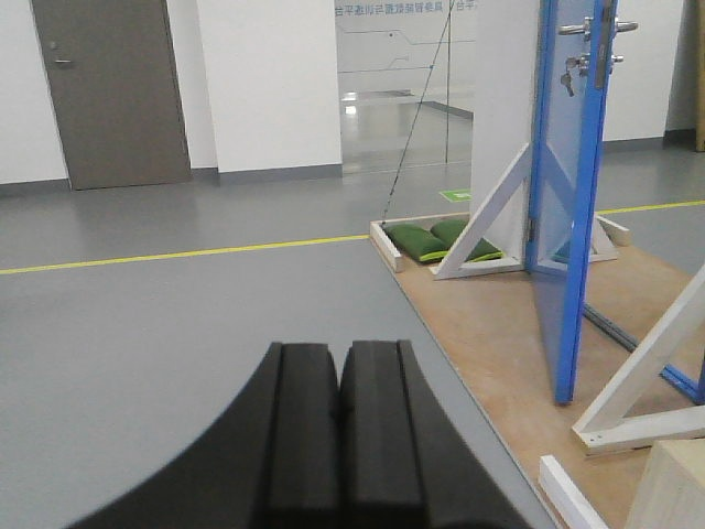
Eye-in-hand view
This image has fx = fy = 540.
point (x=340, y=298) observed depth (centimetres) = 228
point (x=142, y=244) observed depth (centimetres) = 306
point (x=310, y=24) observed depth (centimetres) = 396
